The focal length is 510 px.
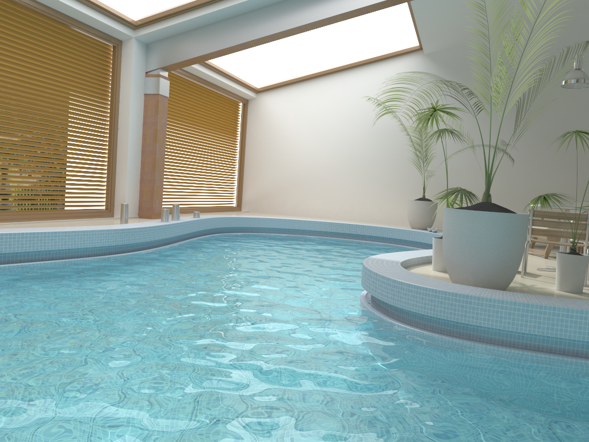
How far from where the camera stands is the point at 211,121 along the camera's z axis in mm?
12449

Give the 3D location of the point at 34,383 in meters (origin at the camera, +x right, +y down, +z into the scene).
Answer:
(-1.20, 0.75, 2.35)

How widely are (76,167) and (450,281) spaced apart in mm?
6346

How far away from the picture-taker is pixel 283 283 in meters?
5.23

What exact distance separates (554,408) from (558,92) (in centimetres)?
1072

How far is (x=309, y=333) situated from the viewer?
347 centimetres

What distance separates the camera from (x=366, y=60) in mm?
12566

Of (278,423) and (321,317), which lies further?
(321,317)

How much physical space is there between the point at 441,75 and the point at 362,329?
995 cm

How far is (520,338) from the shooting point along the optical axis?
347 centimetres

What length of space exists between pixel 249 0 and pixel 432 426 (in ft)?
23.9

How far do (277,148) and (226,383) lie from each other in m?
11.3

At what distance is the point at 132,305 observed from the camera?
12.8 feet

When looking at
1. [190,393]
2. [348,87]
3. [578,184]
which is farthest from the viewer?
[348,87]

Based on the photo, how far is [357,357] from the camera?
305cm

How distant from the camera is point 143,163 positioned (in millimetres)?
9049

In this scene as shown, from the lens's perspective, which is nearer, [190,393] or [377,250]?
[190,393]

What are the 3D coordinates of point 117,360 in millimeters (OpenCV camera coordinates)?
(-939, 741, 2709)

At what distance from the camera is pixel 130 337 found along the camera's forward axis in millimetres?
3113

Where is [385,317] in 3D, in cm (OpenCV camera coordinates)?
(72, 76, 405)

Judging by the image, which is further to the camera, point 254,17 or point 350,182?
point 350,182

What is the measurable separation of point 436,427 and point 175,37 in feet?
26.8

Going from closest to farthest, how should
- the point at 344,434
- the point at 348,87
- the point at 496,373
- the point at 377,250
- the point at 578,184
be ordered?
1. the point at 344,434
2. the point at 496,373
3. the point at 377,250
4. the point at 578,184
5. the point at 348,87
